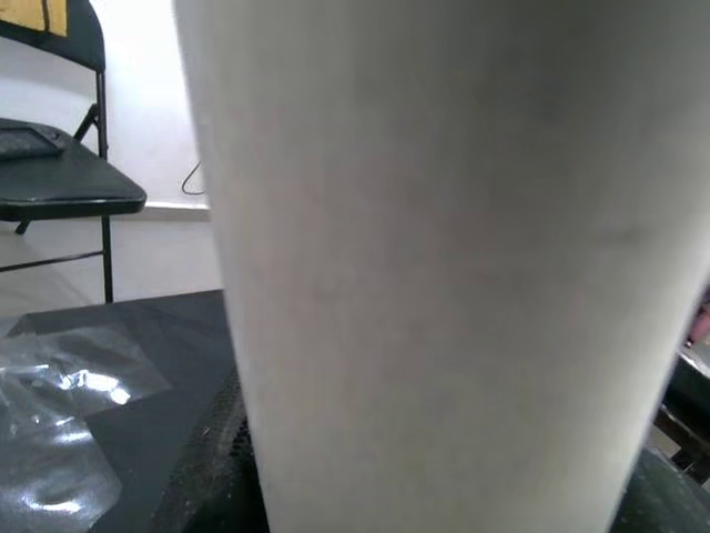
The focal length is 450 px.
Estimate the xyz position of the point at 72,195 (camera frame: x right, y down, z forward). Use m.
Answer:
(-0.597, -0.141, 0.939)

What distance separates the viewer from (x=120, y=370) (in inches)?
9.92

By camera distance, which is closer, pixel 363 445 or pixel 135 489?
pixel 363 445

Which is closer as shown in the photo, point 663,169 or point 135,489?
point 663,169

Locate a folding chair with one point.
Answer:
[54,166]

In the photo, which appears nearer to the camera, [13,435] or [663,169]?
[663,169]

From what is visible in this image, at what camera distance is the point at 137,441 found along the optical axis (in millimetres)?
224

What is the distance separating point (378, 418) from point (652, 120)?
46mm

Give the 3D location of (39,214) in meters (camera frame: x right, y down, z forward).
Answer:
(-0.628, -0.096, 0.884)

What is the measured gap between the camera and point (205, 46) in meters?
0.050

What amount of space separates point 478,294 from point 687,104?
0.030 meters

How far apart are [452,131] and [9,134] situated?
122.7cm

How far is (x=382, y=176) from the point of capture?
1.98 inches

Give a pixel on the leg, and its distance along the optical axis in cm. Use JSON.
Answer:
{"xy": [444, 255], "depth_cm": 5.2}

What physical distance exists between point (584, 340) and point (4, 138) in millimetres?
1212

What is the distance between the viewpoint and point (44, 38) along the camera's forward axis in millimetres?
998

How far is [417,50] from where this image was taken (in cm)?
4.7

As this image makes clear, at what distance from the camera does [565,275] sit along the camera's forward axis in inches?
2.05

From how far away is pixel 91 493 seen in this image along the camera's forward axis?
194 mm
